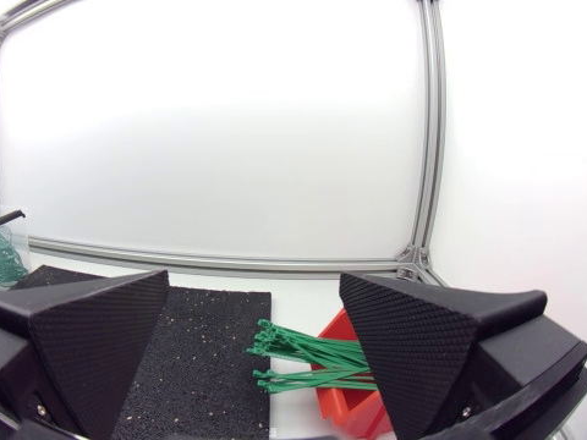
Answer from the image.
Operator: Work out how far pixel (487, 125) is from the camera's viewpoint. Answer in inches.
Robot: 16.2 in
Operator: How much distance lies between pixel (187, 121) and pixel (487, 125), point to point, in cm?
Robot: 62.6 cm
